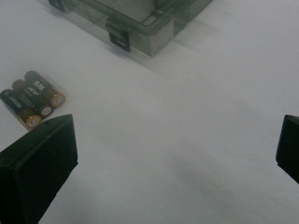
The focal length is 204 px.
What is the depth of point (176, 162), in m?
0.16
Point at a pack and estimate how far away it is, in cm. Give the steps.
Pixel: (32, 99)
Edge pixels: (13, 114), (48, 82)
Apparent span = √((48 − 13)² + (114 − 82)²) = 47 px
Real span ≈ 4.2 cm
Depth = focal length × real span ÷ apparent span = 204 × 4.2 ÷ 47 = 18.2 cm
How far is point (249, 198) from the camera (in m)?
0.14
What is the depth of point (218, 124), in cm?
17.3
